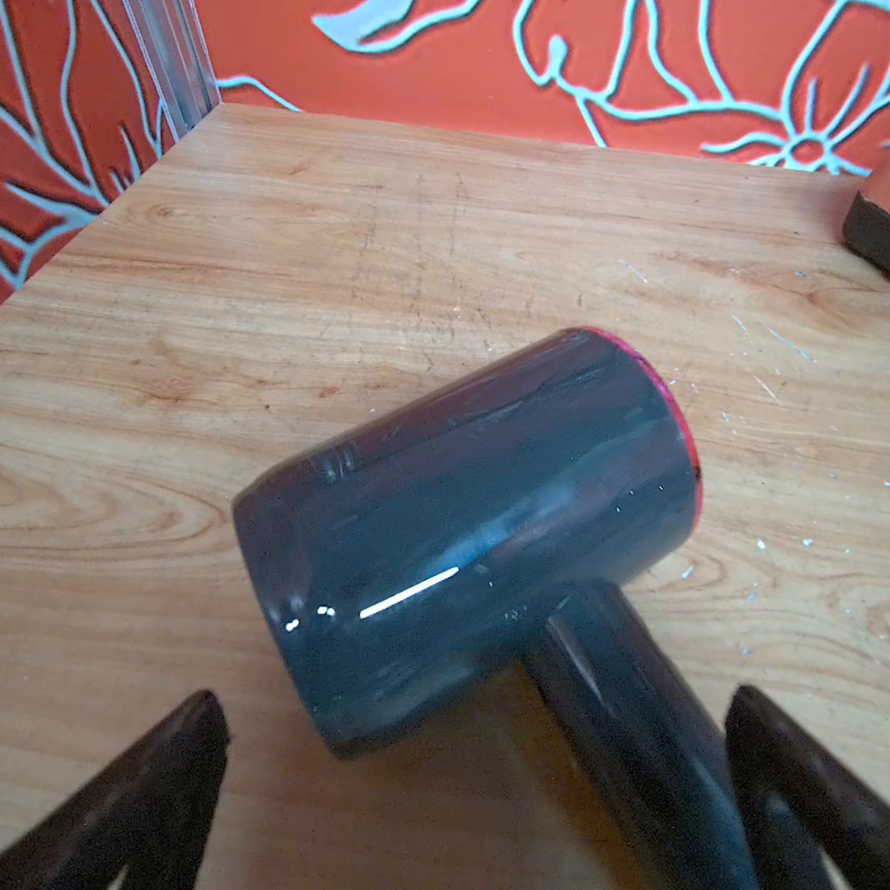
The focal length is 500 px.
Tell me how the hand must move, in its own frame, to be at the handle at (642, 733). Right: 1.4 inches / down: 0.5 inches / forward: 0.2 inches.
